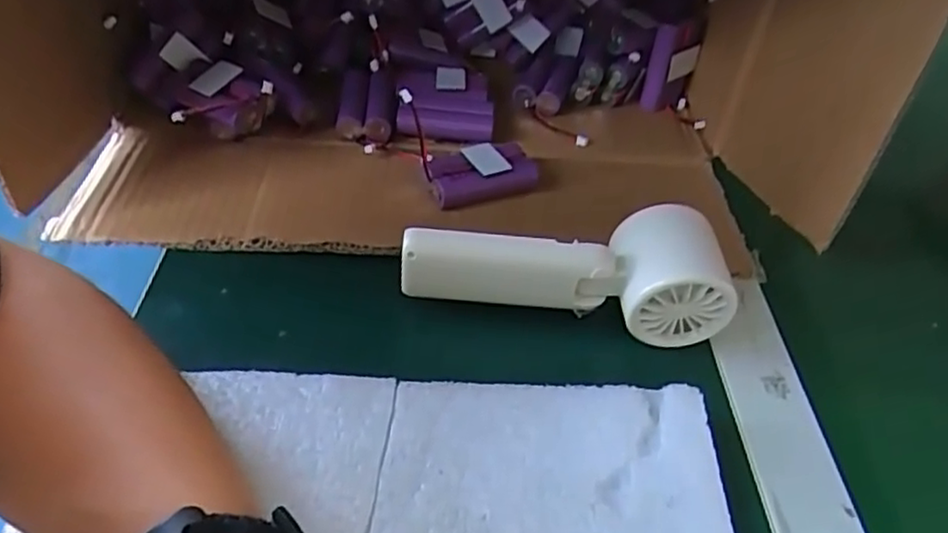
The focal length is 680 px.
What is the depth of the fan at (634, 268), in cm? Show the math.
Edges: (400, 274), (730, 274)
True size ≈ 16.9 cm
Apparent size = 730 - 400 = 330 px
Distance = focal length · true size / apparent size = 680 · 16.9 / 330 = 34.8 cm
